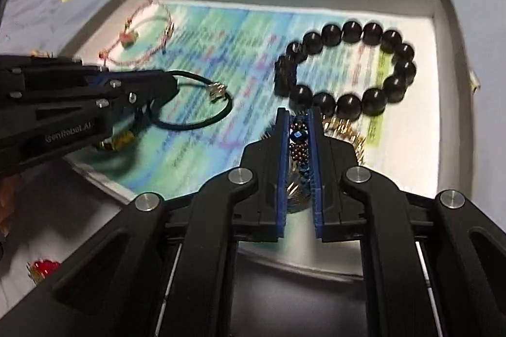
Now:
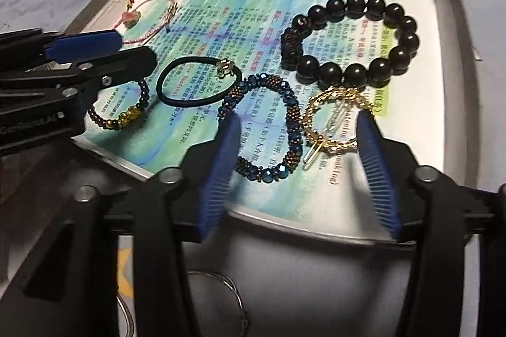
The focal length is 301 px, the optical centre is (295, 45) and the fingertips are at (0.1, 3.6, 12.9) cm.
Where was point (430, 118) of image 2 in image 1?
[425, 150]
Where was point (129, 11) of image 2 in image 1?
[126, 31]
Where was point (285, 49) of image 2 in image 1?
[279, 76]
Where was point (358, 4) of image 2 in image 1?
[354, 30]
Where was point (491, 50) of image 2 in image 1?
[491, 77]
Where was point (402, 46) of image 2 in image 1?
[397, 74]
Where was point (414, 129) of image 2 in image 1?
[409, 161]
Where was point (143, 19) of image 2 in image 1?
[140, 40]
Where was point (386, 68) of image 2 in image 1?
[380, 97]
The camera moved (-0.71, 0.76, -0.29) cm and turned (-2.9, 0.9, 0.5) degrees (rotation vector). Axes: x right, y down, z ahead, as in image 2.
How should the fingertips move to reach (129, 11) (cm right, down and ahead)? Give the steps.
Match in image 1: (126, 31)
Lens distortion: significant, but it mostly cancels in the depth
Without the rotation = (126, 31) rotated by (2.9, -0.9, -0.5) degrees = (119, 17)
Shift in x = 119 - 129 = -10 px
Pixels from centre = 119 - 295 = -176 px
Depth = (focal length · move right - pixels from centre · move ahead) / shift = (301 · (-0.71) - (-176) · (-0.29)) / (-10) = (-213.71 - 51.04) / (-10) = -264.75 / (-10) = 26.5 cm
Right of the camera ≈ -16.5 cm
Down from the camera ≈ -3.4 cm
From the fingertips = (right, down, depth) - fingertips = (-16.5, -3.4, 26.5) - (0.1, 3.6, 12.9) = (-16.6, -7.0, 13.6) cm
Would the fingertips close on that exact spot? no
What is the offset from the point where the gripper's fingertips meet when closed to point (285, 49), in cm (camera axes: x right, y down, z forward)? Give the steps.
Match in image 1: (279, 76)
Lens distortion: small
Without the rotation = (279, 76) rotated by (2.9, -0.9, -0.5) degrees = (275, 61)
Shift in y = 61 - 49 = 12 px
Pixels from centre = 61 - 45 = 16 px
Depth = (focal length · move down - pixels from centre · move ahead) / shift = (301 · 0.76 - 16 · (-0.29)) / 12 = (228.76 - (-4.64)) / 12 = 233.4 / 12 = 19.4 cm
Right of the camera = (x - centre x) · depth / focal length = (285 - 295) · 19.4 / 301 = -0.6 cm
Down from the camera = (y - centre y) · depth / focal length = (49 - 45) · 19.4 / 301 = 0.3 cm
From the fingertips = (right, down, depth) - fingertips = (-0.6, 0.3, 19.4) - (0.1, 3.6, 12.9) = (-0.7, -3.3, 6.5) cm
Would the fingertips close on that exact spot? no
